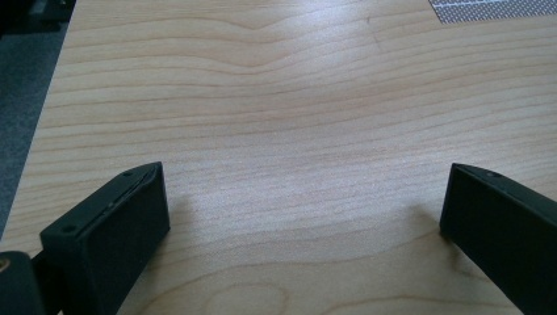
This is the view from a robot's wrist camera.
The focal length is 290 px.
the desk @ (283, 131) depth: 0.11m
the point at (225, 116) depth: 0.12m
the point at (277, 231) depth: 0.09m
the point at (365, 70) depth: 0.13m
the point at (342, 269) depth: 0.09m
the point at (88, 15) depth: 0.14m
